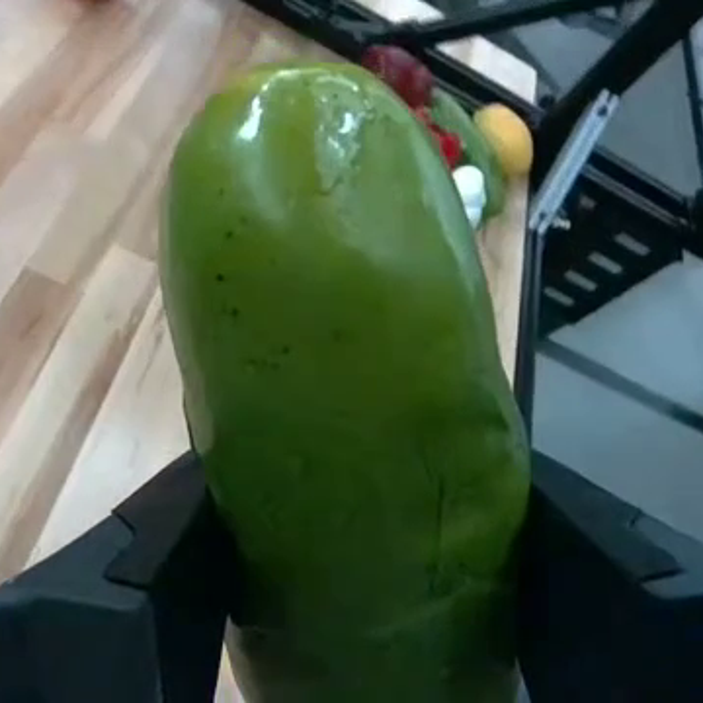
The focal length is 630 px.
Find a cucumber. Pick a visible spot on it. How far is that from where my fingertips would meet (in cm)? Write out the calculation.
Where the fingertips would meet: at (361, 467), depth ≈ 11.0 cm
Cucumber: at (358, 430), depth ≈ 7.4 cm
Ahead = object depth - fingertip depth = 7.4 - 11.0 = -3.6 cm
Right of the fingertips ≈ -0.4 cm
Down from the fingertips ≈ -1.0 cm
Distance = sqrt(ahead^2 + right^2 + down^2) = sqrt((-3.6)^2 + (-0.4)^2 + (-1.0)^2) = 3.8 cm
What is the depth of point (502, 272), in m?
0.633
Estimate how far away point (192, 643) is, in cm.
7.4
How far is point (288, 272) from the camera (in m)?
0.070
